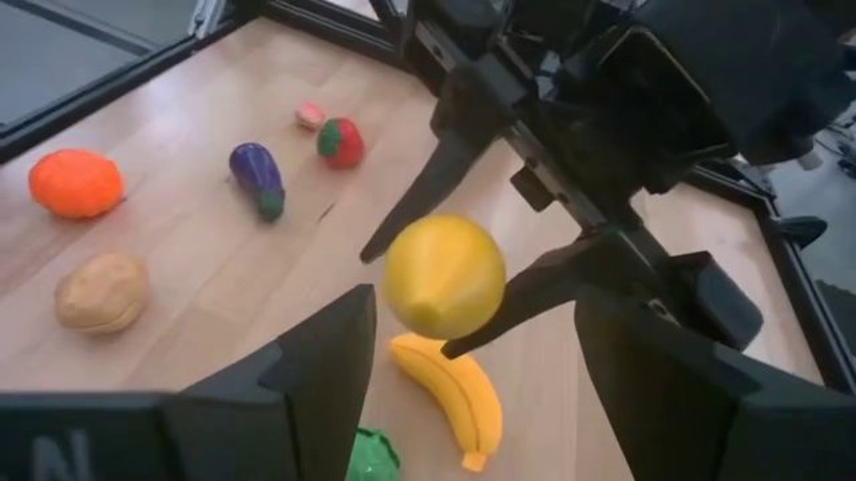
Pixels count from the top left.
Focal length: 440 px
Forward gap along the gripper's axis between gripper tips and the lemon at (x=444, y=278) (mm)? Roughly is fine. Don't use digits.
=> twenty-seven millimetres
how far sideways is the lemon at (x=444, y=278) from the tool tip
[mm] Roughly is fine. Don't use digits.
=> left by five millimetres
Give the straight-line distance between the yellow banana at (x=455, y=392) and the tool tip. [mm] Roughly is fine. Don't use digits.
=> one hundred eighty-three millimetres
